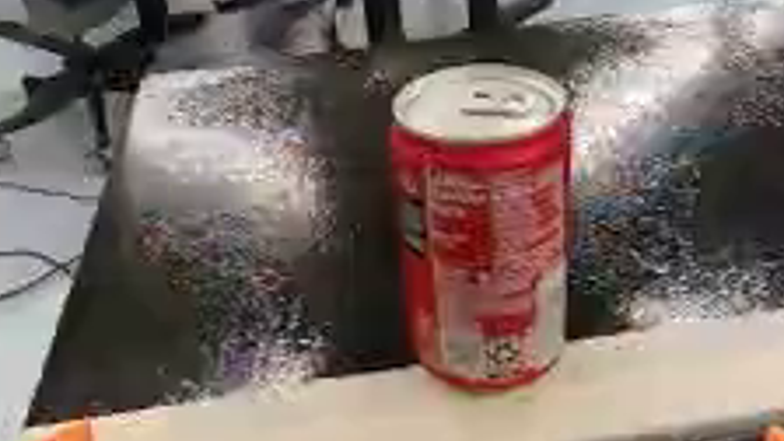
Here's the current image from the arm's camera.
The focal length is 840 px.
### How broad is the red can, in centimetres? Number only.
5.4

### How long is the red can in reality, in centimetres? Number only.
11.0

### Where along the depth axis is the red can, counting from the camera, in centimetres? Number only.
24.5

